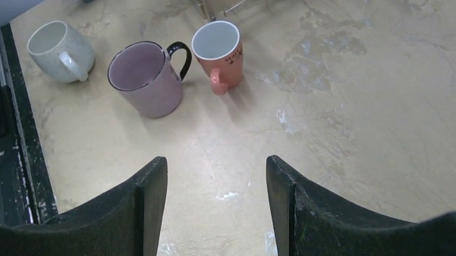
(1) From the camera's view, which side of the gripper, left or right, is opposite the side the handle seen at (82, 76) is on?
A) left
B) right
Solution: B)
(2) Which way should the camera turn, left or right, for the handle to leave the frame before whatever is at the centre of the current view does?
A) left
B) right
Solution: B)
